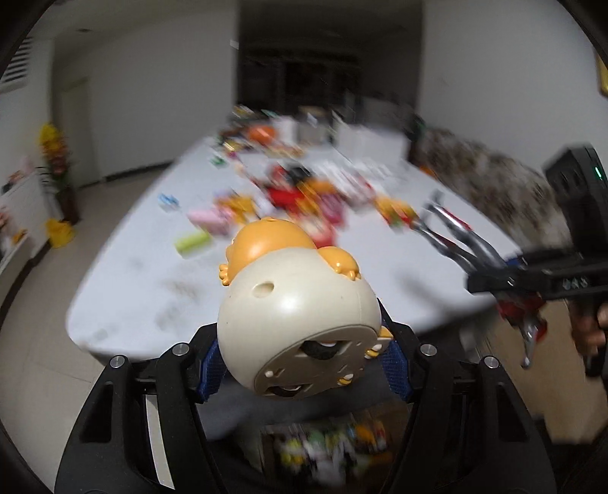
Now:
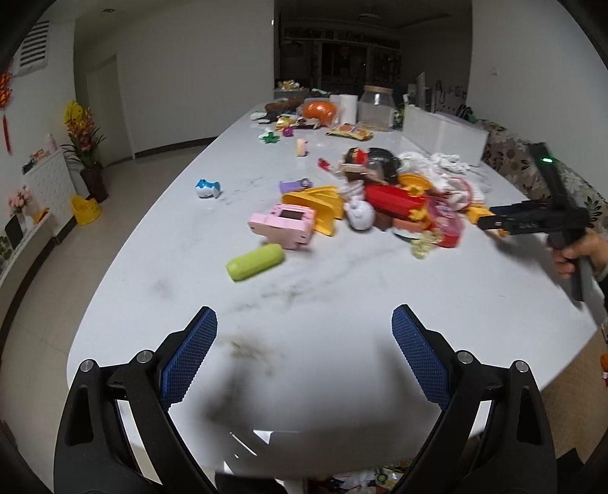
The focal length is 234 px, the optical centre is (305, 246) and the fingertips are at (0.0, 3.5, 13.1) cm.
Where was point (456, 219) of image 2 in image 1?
[342, 211]
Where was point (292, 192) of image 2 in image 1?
[220, 199]
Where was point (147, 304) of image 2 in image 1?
[128, 276]
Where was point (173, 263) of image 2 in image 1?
[145, 251]
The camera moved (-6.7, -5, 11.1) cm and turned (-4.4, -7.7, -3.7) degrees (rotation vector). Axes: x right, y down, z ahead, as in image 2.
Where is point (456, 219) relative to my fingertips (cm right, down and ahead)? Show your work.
Same point in image 1: (342, 211)
Lens distortion: too large to triangulate
Depth by eye: about 22.4 cm
Right of the camera: about 17.1 cm
Down from the camera: about -3.0 cm
Offset = (right, down, depth) - fingertips = (17.1, -3.0, 22.4) - (0.0, 3.5, 13.1) = (17.1, -6.5, 9.3) cm
Would the fingertips close on that exact spot? no
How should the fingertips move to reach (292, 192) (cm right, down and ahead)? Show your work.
Same point in image 1: (220, 199)
Lens distortion: too large to triangulate
Depth by eye: about 25.6 cm
Right of the camera = (x - centre x) * depth / focal length = (292 - 305) * 25.6 / 234 = -1.4 cm
Down from the camera = (y - centre y) * depth / focal length = (192 - 246) * 25.6 / 234 = -5.9 cm
Offset = (right, down, depth) - fingertips = (-1.4, -5.9, 25.6) - (0.0, 3.5, 13.1) = (-1.4, -9.4, 12.5) cm
Would the fingertips close on that exact spot? no
